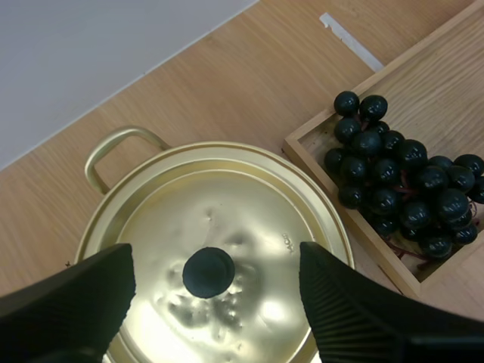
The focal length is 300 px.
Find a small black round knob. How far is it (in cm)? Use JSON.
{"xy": [209, 271], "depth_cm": 15.3}
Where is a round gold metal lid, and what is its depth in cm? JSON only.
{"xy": [234, 198], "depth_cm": 19.2}
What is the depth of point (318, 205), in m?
0.187
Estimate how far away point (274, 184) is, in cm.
19.4
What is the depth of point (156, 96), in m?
0.293
